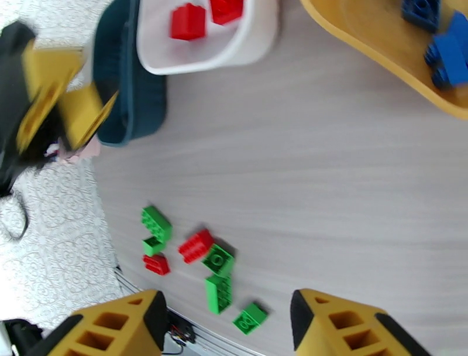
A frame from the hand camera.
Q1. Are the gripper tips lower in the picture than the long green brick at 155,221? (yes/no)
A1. Yes.

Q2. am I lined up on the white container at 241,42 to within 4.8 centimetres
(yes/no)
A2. No.

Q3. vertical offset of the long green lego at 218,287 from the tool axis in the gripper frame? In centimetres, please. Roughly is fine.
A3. Down 19 centimetres.

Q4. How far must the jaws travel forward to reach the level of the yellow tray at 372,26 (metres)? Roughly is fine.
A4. 0.12 metres.

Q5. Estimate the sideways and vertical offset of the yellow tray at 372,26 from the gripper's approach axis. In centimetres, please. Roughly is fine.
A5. Right 11 centimetres / up 13 centimetres.

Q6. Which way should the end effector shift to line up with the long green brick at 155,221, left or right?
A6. Left.

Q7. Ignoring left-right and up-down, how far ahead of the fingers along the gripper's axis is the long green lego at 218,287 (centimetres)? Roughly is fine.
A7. 16 centimetres.

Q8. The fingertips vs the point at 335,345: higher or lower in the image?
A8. Higher.

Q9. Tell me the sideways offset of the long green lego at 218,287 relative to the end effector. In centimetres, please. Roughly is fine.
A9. Left 2 centimetres.

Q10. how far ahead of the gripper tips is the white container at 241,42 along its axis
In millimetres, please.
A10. 133 millimetres.

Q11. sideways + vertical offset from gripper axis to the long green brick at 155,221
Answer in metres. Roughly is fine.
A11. Left 0.13 metres / down 0.15 metres.

